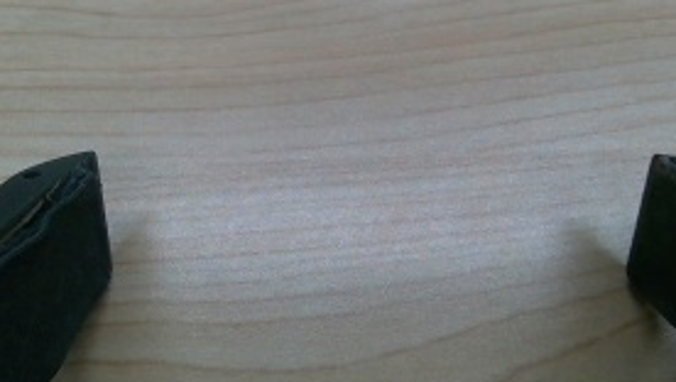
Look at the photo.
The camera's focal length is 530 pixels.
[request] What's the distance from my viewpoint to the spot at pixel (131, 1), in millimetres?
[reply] 134
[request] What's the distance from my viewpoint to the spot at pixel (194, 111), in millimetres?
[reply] 122
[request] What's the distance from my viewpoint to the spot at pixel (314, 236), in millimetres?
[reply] 111
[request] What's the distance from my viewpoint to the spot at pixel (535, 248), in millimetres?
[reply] 112
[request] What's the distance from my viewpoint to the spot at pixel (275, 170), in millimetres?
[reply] 117
